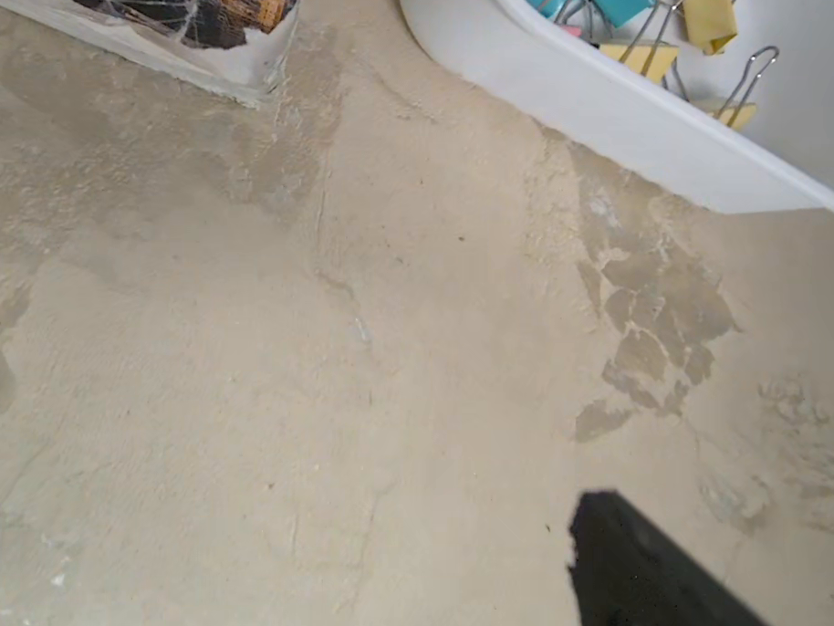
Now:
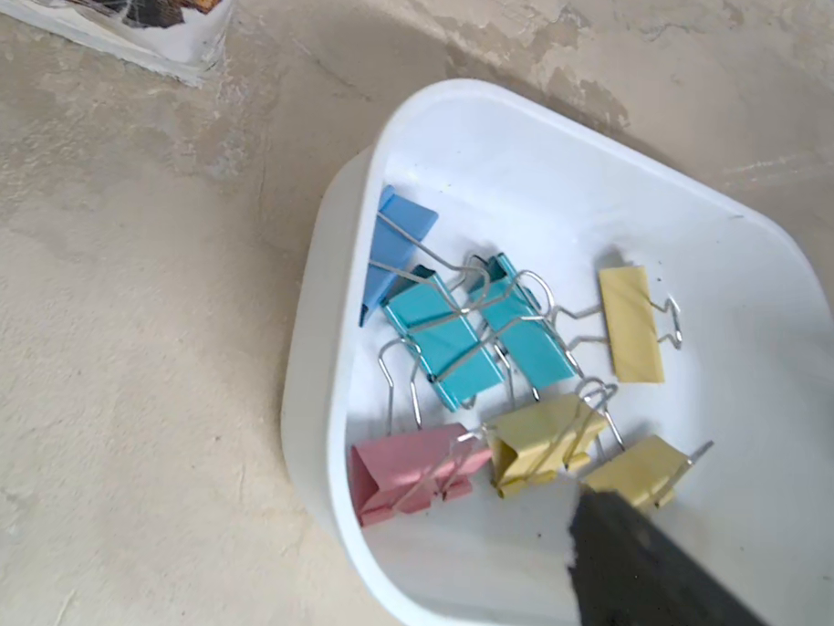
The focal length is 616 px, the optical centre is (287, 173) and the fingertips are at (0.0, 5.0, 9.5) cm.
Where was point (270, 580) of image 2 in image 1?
out of view
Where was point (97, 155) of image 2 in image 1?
[150, 181]
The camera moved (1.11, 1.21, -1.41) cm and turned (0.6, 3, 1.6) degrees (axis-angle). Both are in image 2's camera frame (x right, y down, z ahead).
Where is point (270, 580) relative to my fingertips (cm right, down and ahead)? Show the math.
Same point in image 1: out of view, so can't triangulate
Estimated depth ≈ 21.4 cm
Right of the camera ≈ -0.6 cm
Down from the camera ≈ 13.3 cm
From the fingertips = (right, down, depth) - fingertips = (-0.6, 13.3, 21.4) - (0.0, 5.0, 9.5) = (-0.6, 8.3, 11.9) cm
Is that point where the fingertips would close? no
